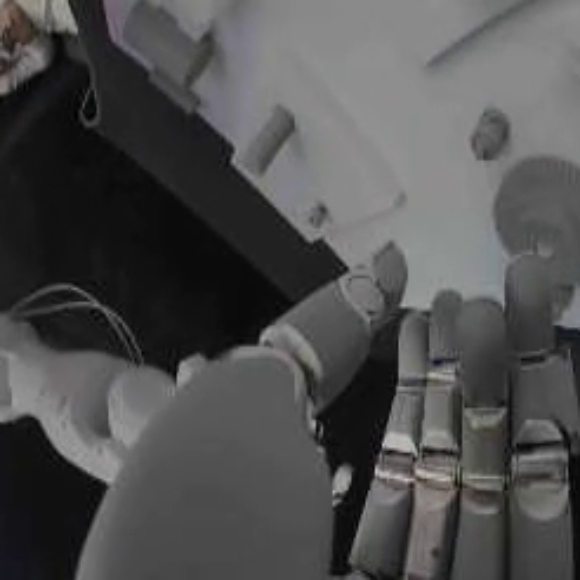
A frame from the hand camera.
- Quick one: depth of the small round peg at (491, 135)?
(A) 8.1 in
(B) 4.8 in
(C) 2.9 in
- (B) 4.8 in
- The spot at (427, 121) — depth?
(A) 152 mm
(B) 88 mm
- (A) 152 mm
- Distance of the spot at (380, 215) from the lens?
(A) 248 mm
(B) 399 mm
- (A) 248 mm
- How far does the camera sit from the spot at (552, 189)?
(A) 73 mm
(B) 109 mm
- (B) 109 mm
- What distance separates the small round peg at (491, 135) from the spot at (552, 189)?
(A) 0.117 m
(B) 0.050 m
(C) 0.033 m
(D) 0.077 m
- (C) 0.033 m
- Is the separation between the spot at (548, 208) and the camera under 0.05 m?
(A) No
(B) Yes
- (A) No
